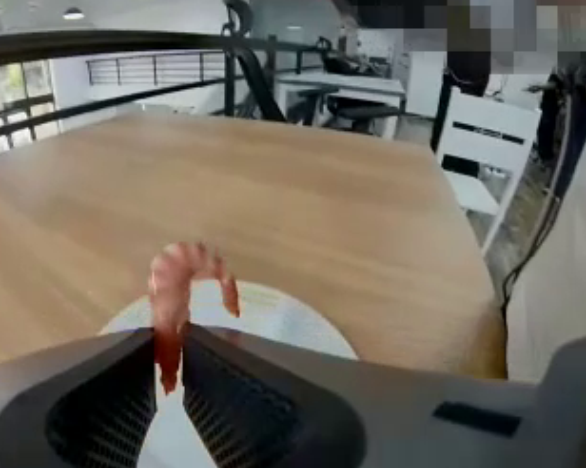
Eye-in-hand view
the depth at the spot at pixel (295, 33)? Use a full sentence.
Answer:
The camera sees the spot at pixel (295, 33) at a depth of 637.5 cm.
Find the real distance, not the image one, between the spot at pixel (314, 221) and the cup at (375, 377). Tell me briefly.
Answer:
This photo doesn't show any cup.
What's the length of the vector from the spot at pixel (307, 50) to the spot at pixel (170, 4)? Use a full sentence.
Answer:
In the real scene, the spot at pixel (307, 50) and the spot at pixel (170, 4) are separated by 538.8 cm, point to point.
Is the spot at pixel (134, 126) farther from the camera than the plate at (293, 320)?
Answer:
yes
